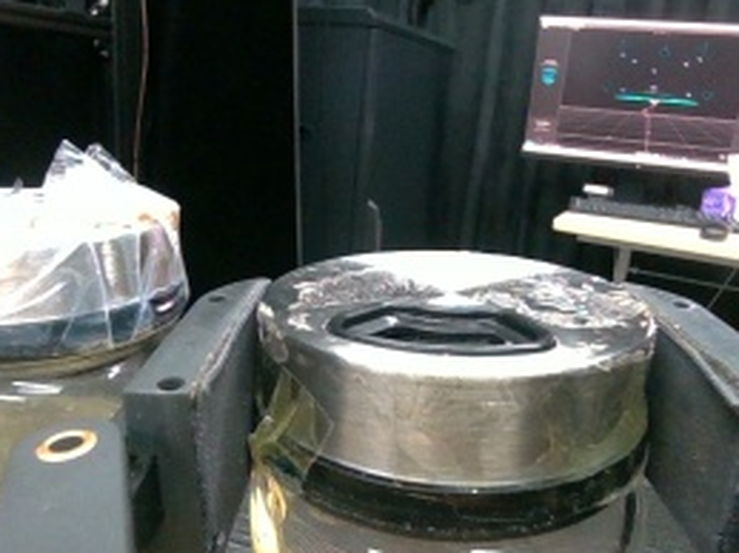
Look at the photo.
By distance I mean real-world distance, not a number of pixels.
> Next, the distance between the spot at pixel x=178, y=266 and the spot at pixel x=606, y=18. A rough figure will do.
1.7 meters
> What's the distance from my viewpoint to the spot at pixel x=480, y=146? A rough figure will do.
2.0 meters
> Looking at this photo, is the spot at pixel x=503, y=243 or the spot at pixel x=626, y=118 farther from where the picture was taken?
the spot at pixel x=503, y=243
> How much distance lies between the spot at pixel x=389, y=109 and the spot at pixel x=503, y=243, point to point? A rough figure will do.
0.7 meters
